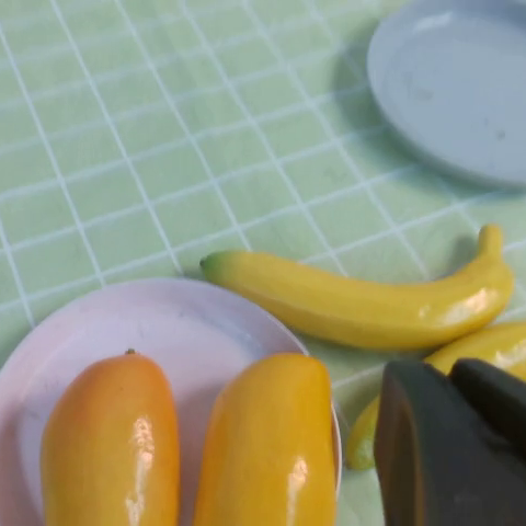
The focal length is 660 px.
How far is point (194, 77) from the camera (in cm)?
49.8
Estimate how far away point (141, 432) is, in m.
0.305
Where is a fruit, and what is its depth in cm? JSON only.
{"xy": [110, 448], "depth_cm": 29.8}
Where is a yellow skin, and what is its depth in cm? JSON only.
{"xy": [366, 315], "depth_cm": 36.5}
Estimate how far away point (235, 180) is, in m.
0.452
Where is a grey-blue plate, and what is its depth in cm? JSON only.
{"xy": [454, 65], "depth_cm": 50.4}
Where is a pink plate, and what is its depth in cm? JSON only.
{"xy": [193, 326], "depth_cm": 39.5}
